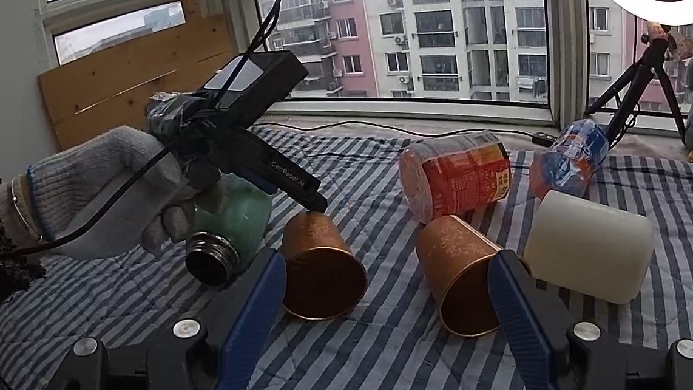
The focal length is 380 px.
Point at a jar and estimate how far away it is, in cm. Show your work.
Location: (457, 173)
Edges: (446, 137), (465, 214)
Size in pixels = sqrt((465 - 446)**2 + (214 - 137)**2) = 79 px
Real size ~ 7.8 cm
Distance from the camera = focal length * real size / size in pixels = 380 * 7.8 / 79 = 37.5 cm
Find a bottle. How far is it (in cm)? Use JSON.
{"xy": [572, 158], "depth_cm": 35.2}
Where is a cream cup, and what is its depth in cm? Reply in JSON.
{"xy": [590, 252], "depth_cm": 23.4}
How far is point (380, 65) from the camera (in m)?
0.738
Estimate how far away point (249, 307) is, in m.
0.085
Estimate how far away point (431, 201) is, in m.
0.345
